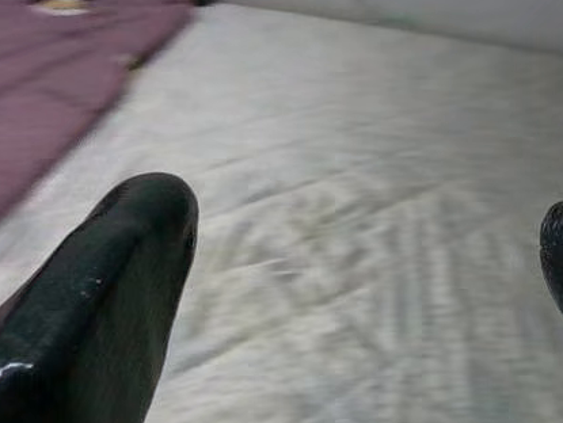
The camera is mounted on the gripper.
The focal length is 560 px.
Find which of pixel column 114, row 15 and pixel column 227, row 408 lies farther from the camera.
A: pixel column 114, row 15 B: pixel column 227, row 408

A

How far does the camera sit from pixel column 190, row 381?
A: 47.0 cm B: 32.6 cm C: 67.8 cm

A

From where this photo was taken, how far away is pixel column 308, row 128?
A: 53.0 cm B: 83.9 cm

B

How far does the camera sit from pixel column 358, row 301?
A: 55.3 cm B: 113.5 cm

A

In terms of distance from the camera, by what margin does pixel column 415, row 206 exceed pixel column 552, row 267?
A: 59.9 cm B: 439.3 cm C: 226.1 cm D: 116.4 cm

A

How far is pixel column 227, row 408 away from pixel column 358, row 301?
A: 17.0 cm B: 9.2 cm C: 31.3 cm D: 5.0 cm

A

